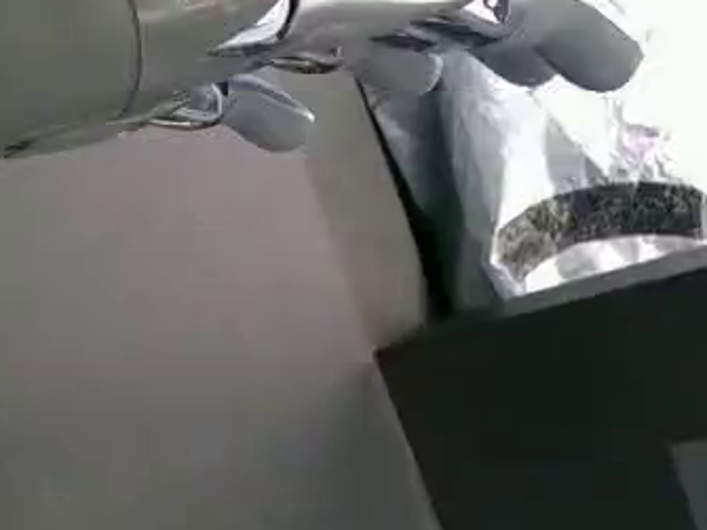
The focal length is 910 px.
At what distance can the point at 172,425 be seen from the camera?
219mm

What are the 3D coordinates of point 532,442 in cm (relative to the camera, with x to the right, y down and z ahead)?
(5.2, 5.2, 25.9)

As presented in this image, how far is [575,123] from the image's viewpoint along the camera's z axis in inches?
12.89

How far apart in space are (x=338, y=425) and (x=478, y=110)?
127 mm

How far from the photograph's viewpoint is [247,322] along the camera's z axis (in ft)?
0.82

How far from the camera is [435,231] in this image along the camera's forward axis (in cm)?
34.1

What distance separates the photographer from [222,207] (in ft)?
0.83

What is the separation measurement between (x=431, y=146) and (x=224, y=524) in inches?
6.88

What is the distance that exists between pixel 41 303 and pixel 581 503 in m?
0.15

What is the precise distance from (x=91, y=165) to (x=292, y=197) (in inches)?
2.79

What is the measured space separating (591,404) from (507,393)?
0.03 m

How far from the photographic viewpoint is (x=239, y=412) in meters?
0.24

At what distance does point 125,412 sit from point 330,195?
0.362 ft

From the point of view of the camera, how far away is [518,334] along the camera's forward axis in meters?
0.25

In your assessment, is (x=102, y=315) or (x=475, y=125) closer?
(x=102, y=315)

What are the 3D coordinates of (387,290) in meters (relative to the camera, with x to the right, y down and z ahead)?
(0.012, 0.009, 0.303)

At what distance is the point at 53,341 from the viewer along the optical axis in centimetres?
20.2

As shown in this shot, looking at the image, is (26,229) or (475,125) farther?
(475,125)

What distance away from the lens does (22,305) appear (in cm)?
19.9

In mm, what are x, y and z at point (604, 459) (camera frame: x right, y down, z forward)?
(70, 54, 245)
